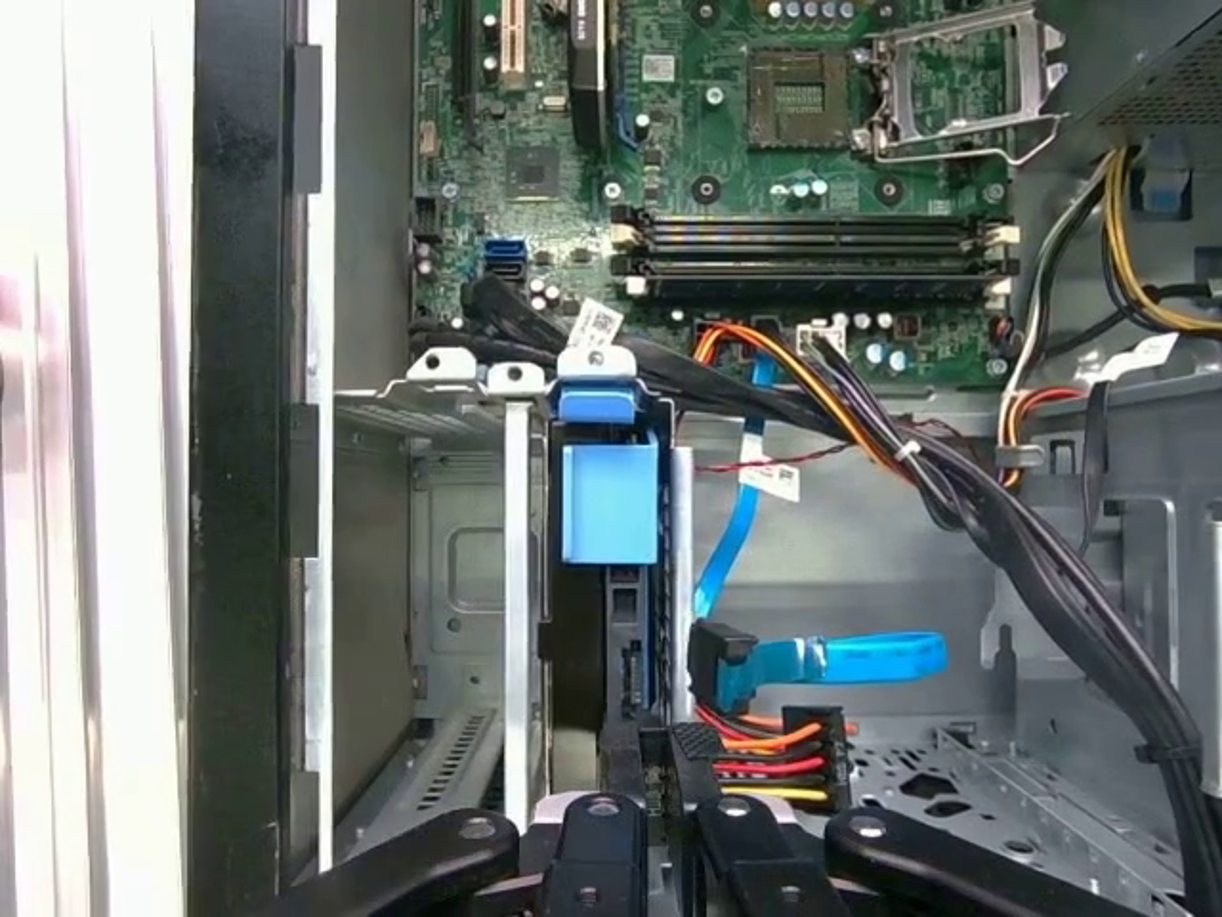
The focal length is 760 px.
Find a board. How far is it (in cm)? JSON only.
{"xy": [694, 56], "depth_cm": 31.2}
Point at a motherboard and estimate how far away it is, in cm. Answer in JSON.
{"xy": [646, 157], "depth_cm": 30.9}
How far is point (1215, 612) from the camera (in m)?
0.163
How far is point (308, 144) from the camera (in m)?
0.157
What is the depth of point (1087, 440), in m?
0.244
